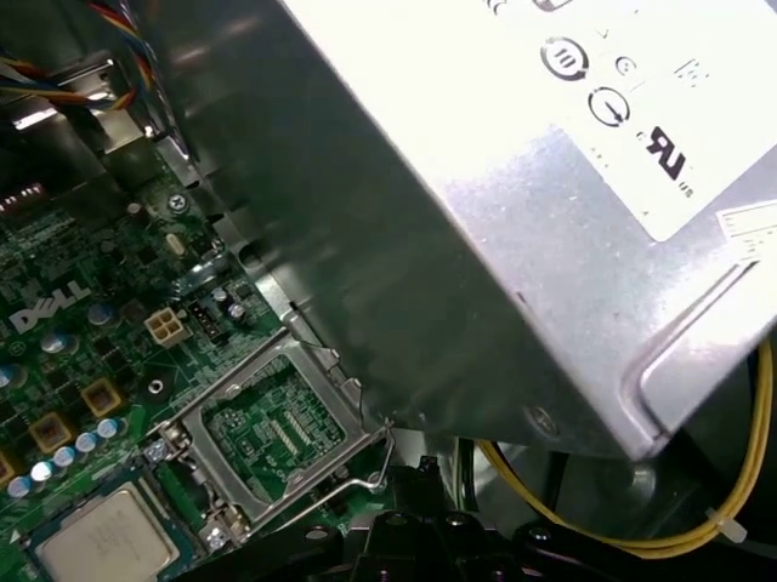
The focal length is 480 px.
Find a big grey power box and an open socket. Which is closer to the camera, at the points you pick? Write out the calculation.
Big grey power box: pixel (511, 230), depth ≈ 5.3 cm
Open socket: pixel (271, 431), depth ≈ 17.7 cm
Compare the depths: 5.3 < 17.7
Closer to the camera: big grey power box
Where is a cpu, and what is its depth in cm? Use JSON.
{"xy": [102, 543], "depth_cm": 15.2}
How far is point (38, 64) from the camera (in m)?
0.142
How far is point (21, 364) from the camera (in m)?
0.166
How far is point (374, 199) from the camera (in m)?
0.066
